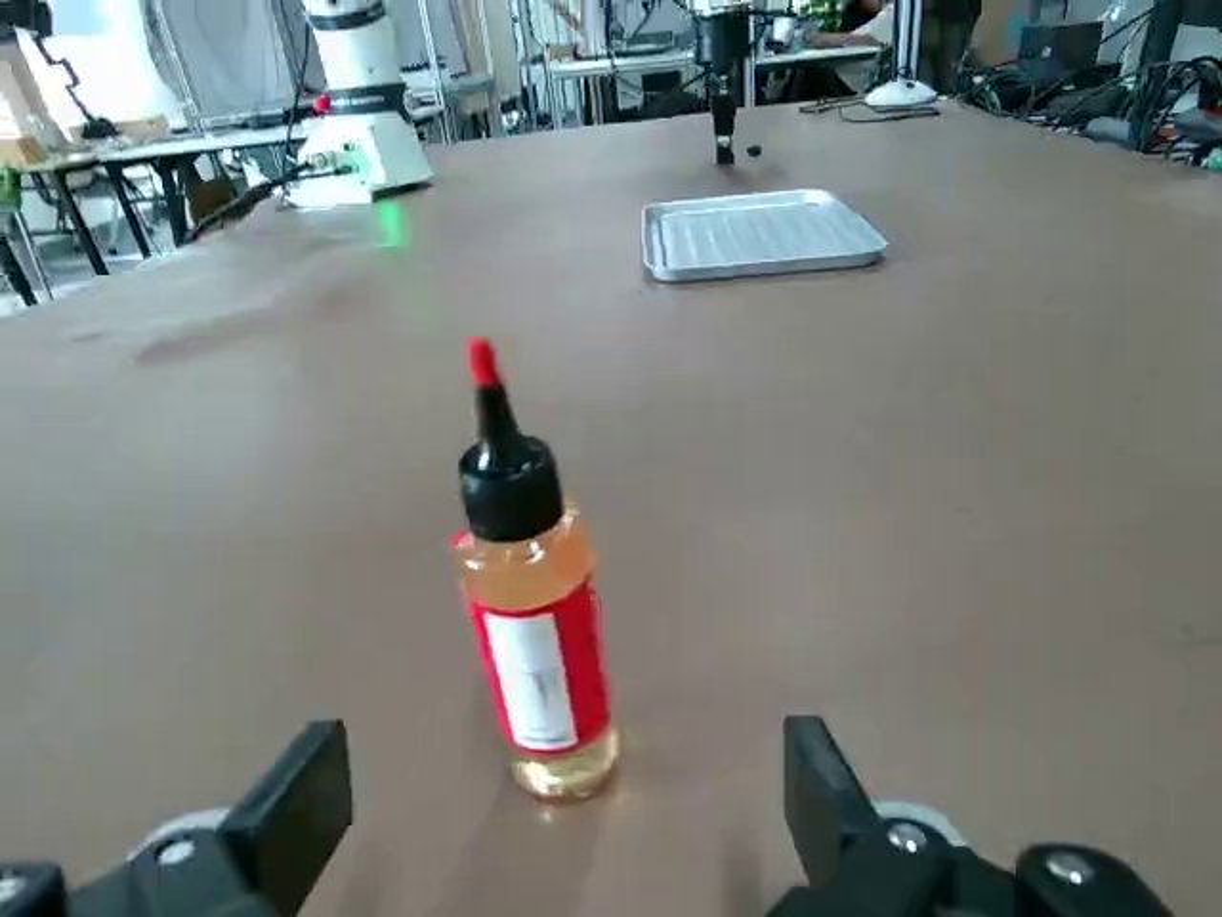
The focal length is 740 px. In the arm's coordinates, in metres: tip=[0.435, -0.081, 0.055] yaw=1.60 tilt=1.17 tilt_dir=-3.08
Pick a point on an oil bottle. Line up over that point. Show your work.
Oil bottle: at (527, 614)
Going straight down, the gripper lands at: (601, 879)
Offset right in the picture ≈ -0.010 m
Offset up in the picture ≈ 0.022 m
Picture right, in the arm's axes = (cos(yaw), sin(yaw)) = (cos(1.60), sin(1.60)) = (-0.029, 1.000)
Picture up, in the arm's axes = (-sin(yaw), cos(yaw)) = (-1.000, -0.029)
Move = offset right × picture right + offset up × picture up = -0.010 × (-0.029, 1.000) + 0.022 × (-1.000, -0.029) = (-0.022, -0.011) m
New position = tip + move = (0.435, -0.081) + (-0.022, -0.011) = (0.413, -0.092) m
Distance to move = √((-0.022)² + (-0.011)²) = 0.025 m
Lined up to begin with (within 0.02 m)? 0.025 ≥ 0.02, so no
